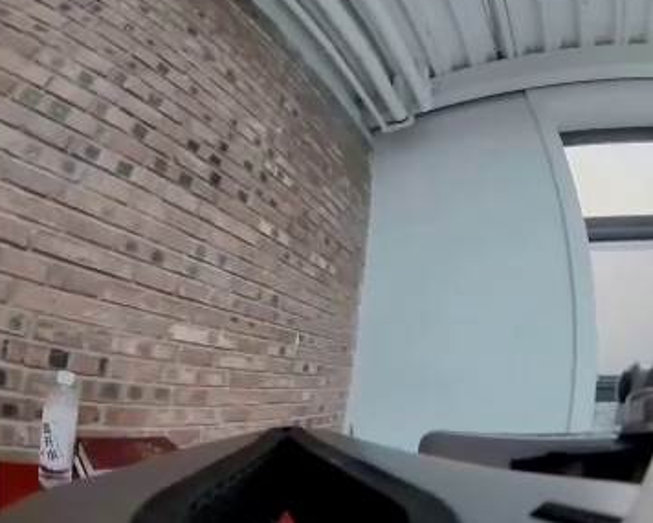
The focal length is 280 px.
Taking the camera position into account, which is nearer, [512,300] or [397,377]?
[512,300]

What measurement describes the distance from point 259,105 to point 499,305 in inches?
52.17

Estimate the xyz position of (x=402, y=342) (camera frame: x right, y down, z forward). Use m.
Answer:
(0.391, 0.399, 1.360)

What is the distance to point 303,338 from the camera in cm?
109.7

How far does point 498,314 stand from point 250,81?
1.43 m

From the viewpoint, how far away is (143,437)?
0.50 meters

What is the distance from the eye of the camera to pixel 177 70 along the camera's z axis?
693mm

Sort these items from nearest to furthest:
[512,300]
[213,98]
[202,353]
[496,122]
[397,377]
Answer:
[202,353], [213,98], [512,300], [397,377], [496,122]

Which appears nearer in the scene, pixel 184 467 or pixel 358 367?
pixel 184 467

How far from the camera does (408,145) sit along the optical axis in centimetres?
180.0

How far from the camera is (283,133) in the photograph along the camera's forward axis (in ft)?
3.62

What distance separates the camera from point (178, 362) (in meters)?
0.63

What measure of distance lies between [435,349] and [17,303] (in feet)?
4.91

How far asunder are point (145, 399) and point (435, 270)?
53.56 inches

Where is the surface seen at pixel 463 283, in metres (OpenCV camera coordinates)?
(0.668, 0.097, 1.319)

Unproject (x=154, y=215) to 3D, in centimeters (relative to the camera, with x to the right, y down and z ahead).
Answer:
(-42.8, -12.6, 61.6)

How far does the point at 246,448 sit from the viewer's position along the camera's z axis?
8.2 cm

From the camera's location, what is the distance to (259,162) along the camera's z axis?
0.97m

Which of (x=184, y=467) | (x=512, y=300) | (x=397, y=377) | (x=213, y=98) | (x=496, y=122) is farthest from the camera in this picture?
(x=496, y=122)

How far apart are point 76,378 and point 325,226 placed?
44.00 inches

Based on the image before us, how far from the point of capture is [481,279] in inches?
50.39

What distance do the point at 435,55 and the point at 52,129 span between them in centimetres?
203.7
